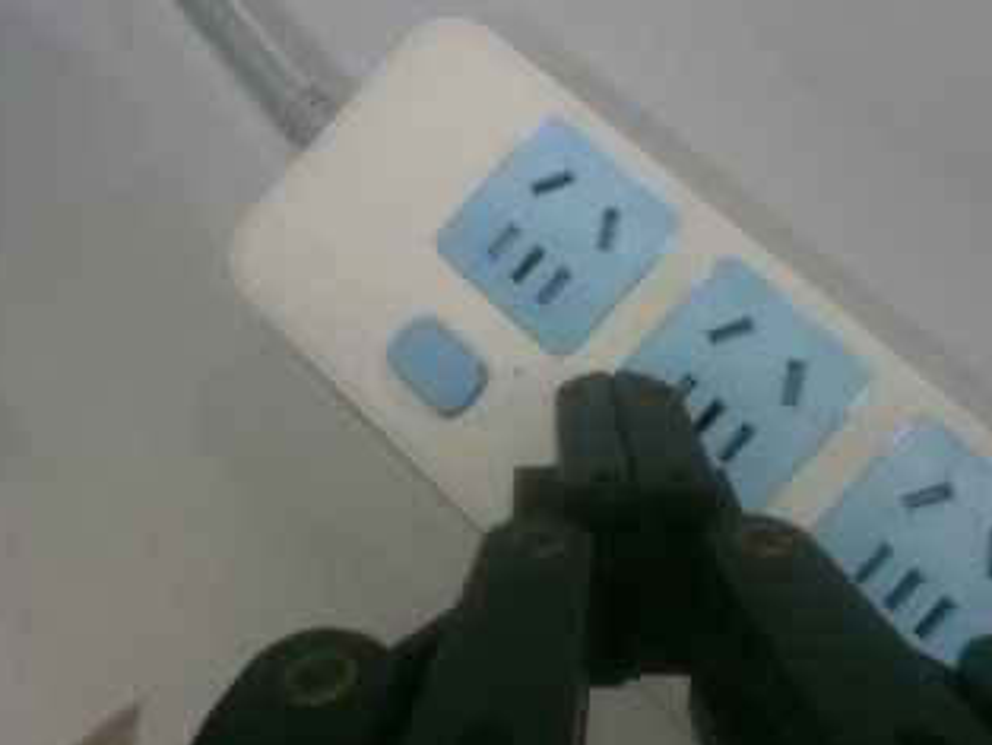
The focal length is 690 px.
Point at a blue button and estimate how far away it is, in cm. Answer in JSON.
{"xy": [438, 369], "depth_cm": 12.6}
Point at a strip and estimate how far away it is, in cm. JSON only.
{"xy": [356, 175], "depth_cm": 13.3}
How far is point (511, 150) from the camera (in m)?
0.129
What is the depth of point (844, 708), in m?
0.049
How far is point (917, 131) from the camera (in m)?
0.149
